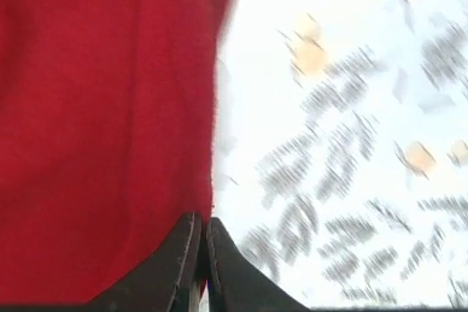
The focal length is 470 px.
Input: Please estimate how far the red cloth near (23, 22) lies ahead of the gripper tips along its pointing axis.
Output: 4.8 centimeters ahead.
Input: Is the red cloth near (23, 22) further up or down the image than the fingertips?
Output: The red cloth near (23, 22) is further up in the image.
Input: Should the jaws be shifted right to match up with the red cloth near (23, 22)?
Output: no
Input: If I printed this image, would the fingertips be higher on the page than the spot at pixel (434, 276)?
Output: Yes.
